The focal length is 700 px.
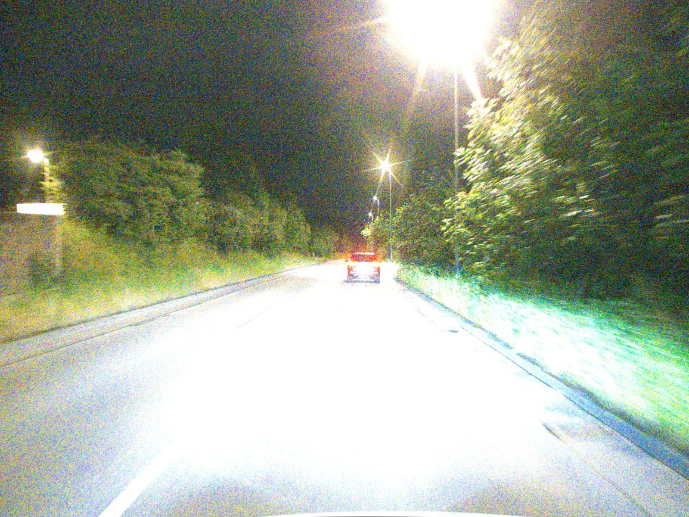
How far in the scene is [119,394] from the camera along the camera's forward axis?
775cm

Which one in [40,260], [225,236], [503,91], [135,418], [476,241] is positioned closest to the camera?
[135,418]

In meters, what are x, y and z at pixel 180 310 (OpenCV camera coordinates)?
(-4.35, 1.32, 18.65)

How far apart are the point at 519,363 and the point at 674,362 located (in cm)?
425

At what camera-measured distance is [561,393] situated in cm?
780

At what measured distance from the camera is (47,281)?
14.4 meters

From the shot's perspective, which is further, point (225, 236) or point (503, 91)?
point (225, 236)

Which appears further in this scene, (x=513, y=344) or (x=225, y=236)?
(x=225, y=236)

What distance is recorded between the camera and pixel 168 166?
969 inches

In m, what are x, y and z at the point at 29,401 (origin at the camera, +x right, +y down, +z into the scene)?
(-3.31, 1.43, 7.41)

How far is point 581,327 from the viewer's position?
826 cm

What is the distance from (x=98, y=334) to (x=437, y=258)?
17.6m

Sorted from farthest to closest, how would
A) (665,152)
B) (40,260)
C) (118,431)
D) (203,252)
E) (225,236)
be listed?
1. (225,236)
2. (203,252)
3. (40,260)
4. (665,152)
5. (118,431)

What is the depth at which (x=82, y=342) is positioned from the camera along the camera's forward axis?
39.6 feet

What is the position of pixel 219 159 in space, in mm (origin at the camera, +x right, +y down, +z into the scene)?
(-8061, -6076, 45097)

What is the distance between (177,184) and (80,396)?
57.8 ft

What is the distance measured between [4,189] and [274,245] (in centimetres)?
1870

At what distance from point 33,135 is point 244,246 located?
20.3 m

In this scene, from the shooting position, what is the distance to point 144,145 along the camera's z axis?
24.4 metres

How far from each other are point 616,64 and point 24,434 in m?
7.61

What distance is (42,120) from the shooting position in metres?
51.8

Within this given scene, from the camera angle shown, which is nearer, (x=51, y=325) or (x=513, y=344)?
(x=513, y=344)

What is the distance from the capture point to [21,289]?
13.7 metres
